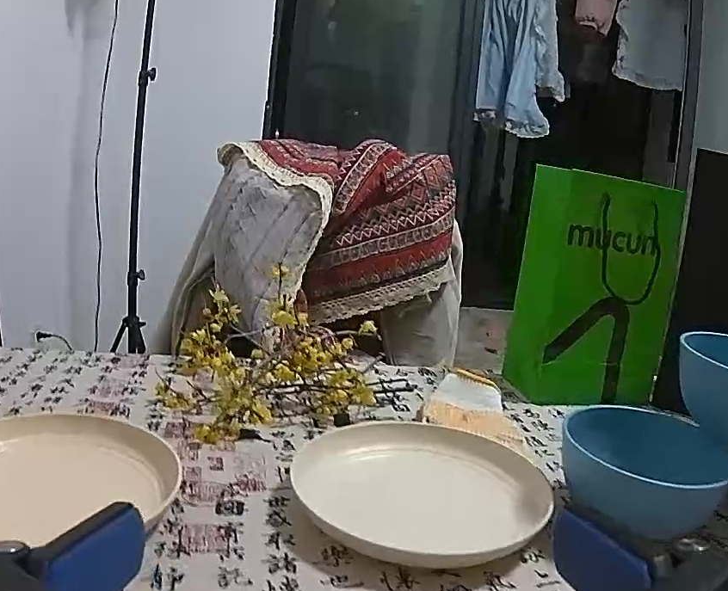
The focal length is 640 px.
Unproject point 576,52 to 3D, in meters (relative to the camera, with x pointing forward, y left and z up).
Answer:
(2.921, -1.048, 1.223)

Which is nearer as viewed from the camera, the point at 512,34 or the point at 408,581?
the point at 408,581

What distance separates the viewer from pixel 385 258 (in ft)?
4.123

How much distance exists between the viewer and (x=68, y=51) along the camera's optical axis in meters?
1.677

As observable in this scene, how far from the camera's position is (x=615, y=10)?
2.719m

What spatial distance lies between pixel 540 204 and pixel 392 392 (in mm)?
289

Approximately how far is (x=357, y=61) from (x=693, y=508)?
6.593 feet

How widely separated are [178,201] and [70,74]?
0.533m

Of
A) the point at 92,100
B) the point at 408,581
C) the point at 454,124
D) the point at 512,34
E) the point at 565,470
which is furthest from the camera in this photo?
the point at 512,34

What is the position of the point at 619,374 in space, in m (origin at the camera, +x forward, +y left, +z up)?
(0.759, -0.320, -0.095)

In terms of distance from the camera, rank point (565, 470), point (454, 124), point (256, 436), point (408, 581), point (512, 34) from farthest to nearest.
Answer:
point (512, 34) > point (454, 124) > point (256, 436) > point (565, 470) > point (408, 581)

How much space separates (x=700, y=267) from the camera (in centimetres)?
72.7

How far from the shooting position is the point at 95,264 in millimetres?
1872

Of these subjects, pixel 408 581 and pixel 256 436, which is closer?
pixel 408 581

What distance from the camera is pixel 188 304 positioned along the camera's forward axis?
4.393 feet

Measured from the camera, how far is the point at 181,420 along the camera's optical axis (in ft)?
1.959

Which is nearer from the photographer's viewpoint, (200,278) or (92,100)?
(200,278)

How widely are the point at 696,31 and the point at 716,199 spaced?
2.107 meters

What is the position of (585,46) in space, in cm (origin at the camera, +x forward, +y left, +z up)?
(291.4, -110.0, 126.0)

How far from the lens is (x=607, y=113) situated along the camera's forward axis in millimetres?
3138

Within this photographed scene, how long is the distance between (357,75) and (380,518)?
1941mm

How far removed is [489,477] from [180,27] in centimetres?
175.0

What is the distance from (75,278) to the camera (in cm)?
187.2
